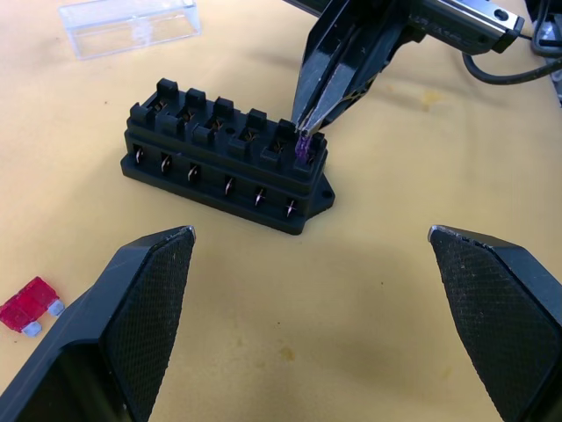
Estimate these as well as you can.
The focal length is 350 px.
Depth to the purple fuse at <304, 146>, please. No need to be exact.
0.15 metres
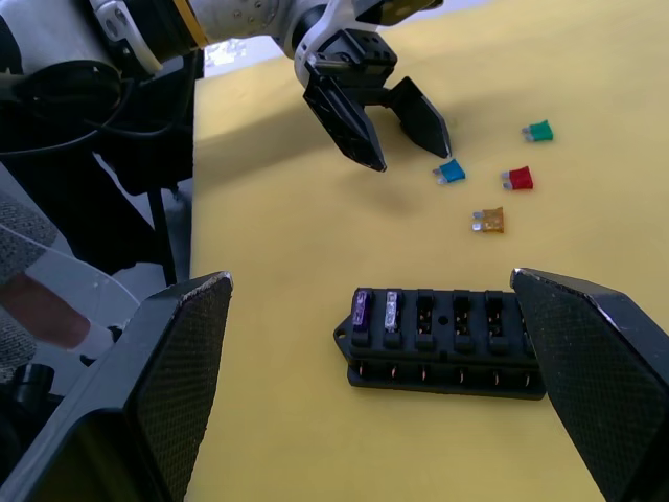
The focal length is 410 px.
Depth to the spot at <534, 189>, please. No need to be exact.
0.26 metres
